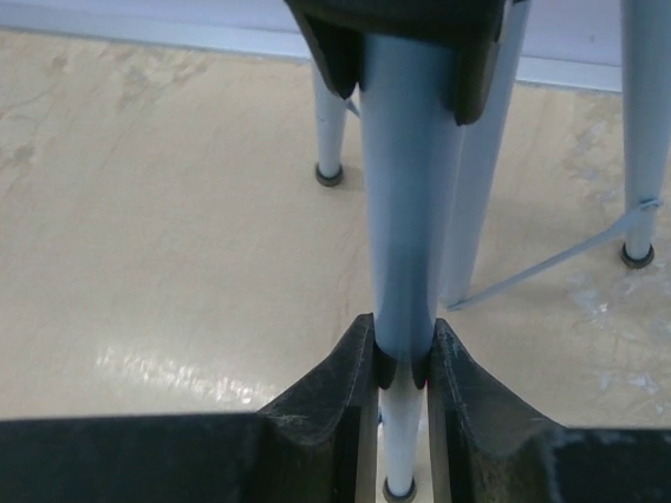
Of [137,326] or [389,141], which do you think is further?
[137,326]

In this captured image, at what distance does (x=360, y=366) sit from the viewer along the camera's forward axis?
0.323 feet

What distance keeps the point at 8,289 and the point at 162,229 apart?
11.9 cm

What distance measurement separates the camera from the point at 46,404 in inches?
14.71

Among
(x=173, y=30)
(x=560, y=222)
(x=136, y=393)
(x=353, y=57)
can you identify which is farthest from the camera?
(x=173, y=30)

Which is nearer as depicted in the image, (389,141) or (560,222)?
(389,141)

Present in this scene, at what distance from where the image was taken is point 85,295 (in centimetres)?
38.9

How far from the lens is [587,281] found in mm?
317

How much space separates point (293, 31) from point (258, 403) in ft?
0.925

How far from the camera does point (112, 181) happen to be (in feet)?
1.342

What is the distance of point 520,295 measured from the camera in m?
0.325

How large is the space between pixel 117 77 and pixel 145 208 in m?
0.117

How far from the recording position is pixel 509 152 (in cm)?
35.1

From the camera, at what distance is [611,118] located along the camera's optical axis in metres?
0.341

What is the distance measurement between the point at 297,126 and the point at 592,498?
0.380 metres

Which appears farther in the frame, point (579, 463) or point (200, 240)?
point (200, 240)

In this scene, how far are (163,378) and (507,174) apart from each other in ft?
0.895

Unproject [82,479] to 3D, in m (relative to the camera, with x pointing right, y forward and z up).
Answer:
(-0.015, 0.034, -0.014)

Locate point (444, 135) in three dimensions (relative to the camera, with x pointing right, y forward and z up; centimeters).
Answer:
(1.6, 7.2, 1.7)

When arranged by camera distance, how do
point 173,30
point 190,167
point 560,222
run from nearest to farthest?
point 560,222 < point 190,167 < point 173,30

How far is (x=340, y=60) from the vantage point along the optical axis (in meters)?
0.065

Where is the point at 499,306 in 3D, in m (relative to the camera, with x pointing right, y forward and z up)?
(0.108, 0.326, -0.036)

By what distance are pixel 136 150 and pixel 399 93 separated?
0.384 meters
